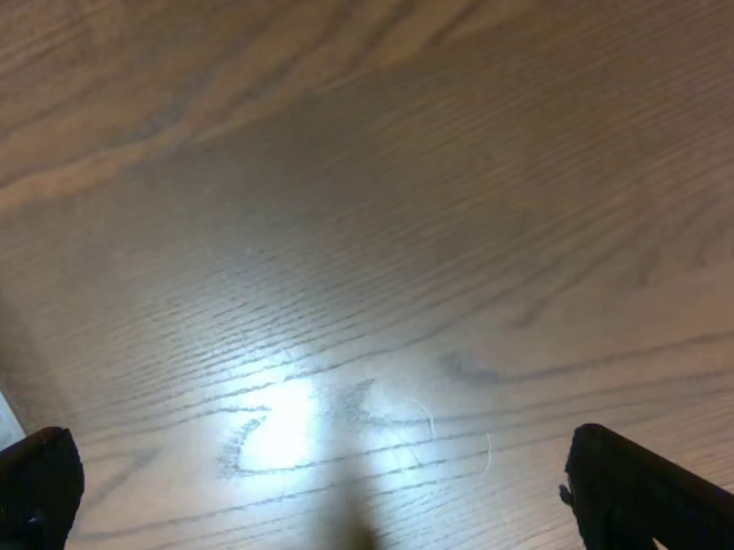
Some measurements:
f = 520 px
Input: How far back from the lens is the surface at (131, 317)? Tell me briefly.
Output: The distance between the lens and the surface at (131, 317) is 0.325 meters.
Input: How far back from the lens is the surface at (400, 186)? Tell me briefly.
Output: The distance between the lens and the surface at (400, 186) is 0.312 meters.
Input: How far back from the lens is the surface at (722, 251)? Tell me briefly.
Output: The distance between the lens and the surface at (722, 251) is 0.338 meters.
